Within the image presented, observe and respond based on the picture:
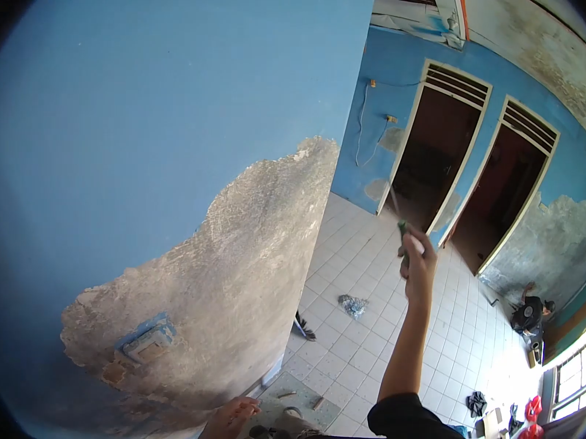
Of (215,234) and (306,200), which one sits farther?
(306,200)

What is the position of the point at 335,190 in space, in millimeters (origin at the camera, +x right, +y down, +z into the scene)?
(662, -462, 3477)

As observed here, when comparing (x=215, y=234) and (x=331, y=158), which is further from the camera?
(x=331, y=158)

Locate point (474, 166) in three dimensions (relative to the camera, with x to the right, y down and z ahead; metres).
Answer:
(2.190, -0.655, 2.038)

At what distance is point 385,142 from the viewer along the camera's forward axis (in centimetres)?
275.3

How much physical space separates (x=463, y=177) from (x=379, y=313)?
198.0cm

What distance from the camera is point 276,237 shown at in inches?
18.32

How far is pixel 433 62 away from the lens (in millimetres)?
1858

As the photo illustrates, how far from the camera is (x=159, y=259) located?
249mm

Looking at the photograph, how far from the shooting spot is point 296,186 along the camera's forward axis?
1.393 feet

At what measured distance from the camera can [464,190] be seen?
7.326 feet

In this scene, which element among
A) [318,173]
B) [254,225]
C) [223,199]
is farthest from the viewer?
[318,173]

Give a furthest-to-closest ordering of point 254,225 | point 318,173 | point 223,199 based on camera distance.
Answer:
point 318,173 > point 254,225 > point 223,199

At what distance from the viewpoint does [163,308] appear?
29.1cm

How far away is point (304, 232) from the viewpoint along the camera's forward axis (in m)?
0.561

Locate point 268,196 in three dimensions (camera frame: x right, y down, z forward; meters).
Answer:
(-0.041, -0.038, 0.372)

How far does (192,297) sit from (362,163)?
3026mm

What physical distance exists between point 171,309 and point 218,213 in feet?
0.583

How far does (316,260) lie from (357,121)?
6.495ft

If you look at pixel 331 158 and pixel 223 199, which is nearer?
pixel 223 199

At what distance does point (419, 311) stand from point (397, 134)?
9.717ft

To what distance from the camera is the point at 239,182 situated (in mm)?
305

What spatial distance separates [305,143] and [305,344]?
174.3 cm
